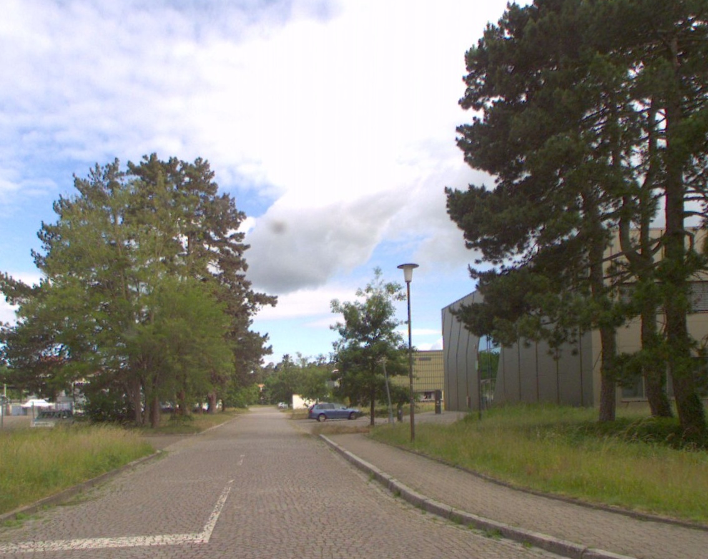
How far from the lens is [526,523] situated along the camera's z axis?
7318 millimetres

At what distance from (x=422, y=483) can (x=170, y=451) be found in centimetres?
1270

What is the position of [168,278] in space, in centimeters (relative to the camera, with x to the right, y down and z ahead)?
(-1053, -13, 3354)

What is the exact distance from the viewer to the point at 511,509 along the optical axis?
26.5ft

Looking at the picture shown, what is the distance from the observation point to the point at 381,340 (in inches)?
1130

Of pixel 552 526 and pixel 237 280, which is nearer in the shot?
pixel 552 526

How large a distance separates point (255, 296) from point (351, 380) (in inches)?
741

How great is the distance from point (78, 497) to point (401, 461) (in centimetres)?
733

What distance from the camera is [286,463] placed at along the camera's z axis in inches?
577

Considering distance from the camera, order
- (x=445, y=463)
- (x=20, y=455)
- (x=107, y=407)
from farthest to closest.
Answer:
(x=107, y=407) → (x=445, y=463) → (x=20, y=455)

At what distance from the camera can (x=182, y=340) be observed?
2958 centimetres

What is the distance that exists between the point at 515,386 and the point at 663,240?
89.9 feet

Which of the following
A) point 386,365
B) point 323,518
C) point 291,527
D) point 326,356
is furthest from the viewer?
point 326,356

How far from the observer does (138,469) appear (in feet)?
49.4

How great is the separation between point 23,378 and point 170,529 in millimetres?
34581

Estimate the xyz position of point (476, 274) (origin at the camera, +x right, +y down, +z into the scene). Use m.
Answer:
(3.99, -0.05, 21.95)

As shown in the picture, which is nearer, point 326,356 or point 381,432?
point 381,432

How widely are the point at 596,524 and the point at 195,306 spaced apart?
86.4ft

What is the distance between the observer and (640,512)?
24.9ft

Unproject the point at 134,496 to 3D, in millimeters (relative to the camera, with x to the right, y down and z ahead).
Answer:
(-3837, 3672, 9673)

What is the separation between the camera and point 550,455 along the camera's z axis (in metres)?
10.3

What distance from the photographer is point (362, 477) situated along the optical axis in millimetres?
12597
